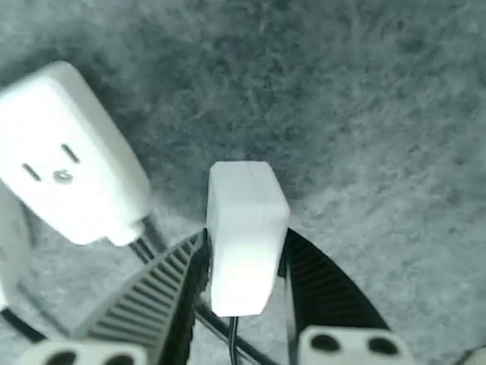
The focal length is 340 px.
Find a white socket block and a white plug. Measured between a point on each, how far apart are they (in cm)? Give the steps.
White socket block: pixel (69, 168), depth ≈ 9.4 cm
White plug: pixel (244, 206), depth ≈ 9.6 cm
Gap in the image plane ≈ 4.9 cm
Depth gap = 9.6 − 9.4 = 0.2 cm
Total distance = √(gap in the image plane² + depth gap²) = √(4.9² + 0.2²) = 4.9 cm
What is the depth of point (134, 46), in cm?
10.1
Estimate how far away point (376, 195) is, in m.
0.137
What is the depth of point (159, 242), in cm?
13.3
